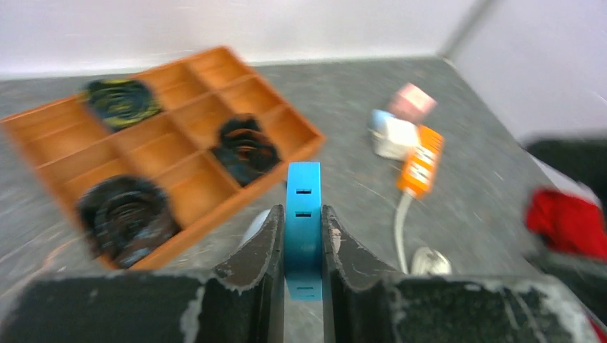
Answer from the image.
Q1. Measure how much further back the spot at x=299, y=96 is relative to the spot at x=182, y=267.
A1. 0.227 m

Q2. Is the spot at x=115, y=62 farther from the camera than the spot at x=538, y=19, or is it the other way around?
A2. the spot at x=538, y=19

Q3. Distance between the spot at x=115, y=62 and the spot at x=318, y=87 please
A3. 0.373 m

